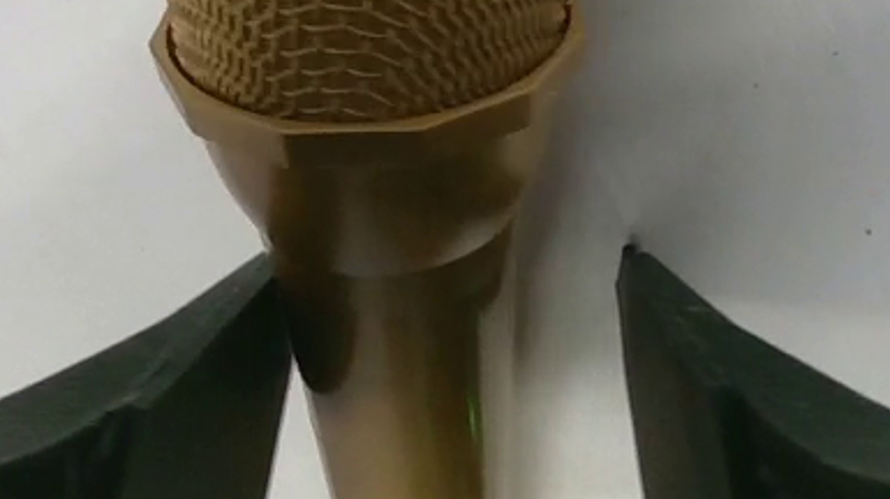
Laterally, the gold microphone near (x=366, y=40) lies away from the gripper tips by 0.7cm to the left.
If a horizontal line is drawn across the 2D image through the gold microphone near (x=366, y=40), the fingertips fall below it.
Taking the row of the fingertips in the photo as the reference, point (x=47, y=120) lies above it.
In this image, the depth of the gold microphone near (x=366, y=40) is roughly 9.2cm.
